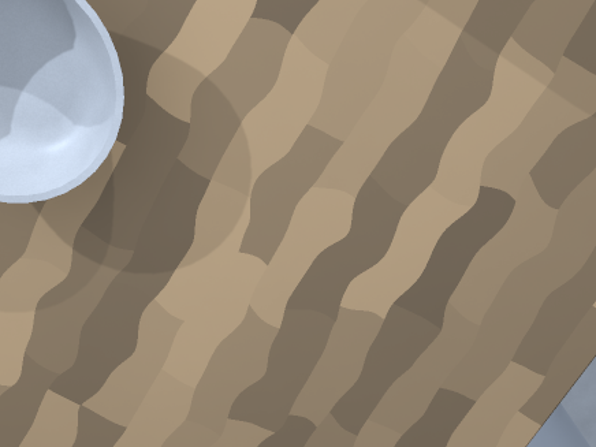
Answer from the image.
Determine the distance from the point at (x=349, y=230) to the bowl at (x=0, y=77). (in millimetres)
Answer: 162 mm
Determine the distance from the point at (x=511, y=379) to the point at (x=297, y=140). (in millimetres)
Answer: 157 mm
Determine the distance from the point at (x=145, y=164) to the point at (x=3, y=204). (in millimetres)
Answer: 68 mm
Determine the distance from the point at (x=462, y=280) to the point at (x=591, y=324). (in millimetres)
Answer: 67 mm
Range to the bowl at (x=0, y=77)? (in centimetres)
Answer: 26.3 cm
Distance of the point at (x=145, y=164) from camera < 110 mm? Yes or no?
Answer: no
